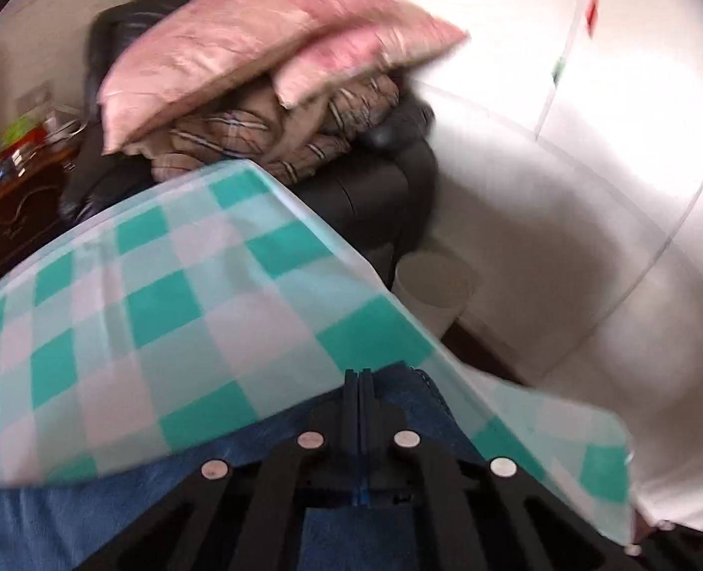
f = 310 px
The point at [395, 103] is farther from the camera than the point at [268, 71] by 159 mm.
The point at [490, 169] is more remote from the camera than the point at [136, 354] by 554 mm.
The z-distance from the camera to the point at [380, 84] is 612 mm.
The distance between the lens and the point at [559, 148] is 544 mm.
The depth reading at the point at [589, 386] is 690 mm.
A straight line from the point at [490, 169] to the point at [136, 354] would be 831 mm long.
